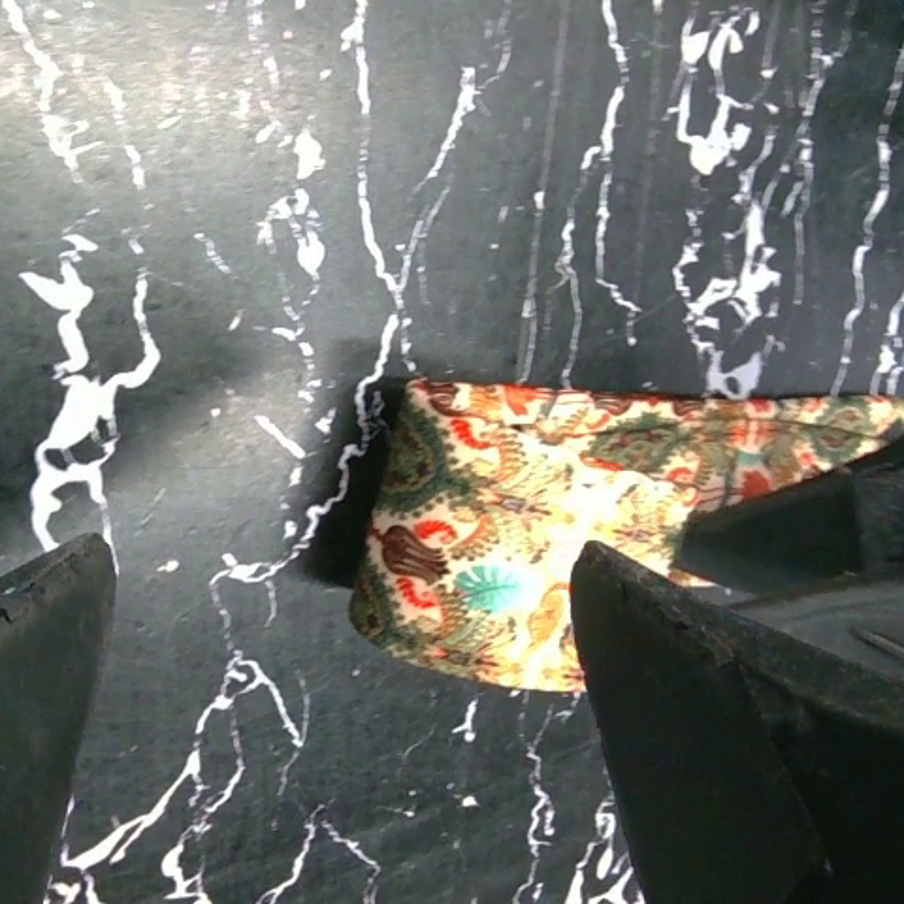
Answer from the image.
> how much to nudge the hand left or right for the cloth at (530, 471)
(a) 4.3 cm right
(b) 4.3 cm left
a
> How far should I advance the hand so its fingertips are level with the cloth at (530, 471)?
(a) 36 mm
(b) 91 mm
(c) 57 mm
a
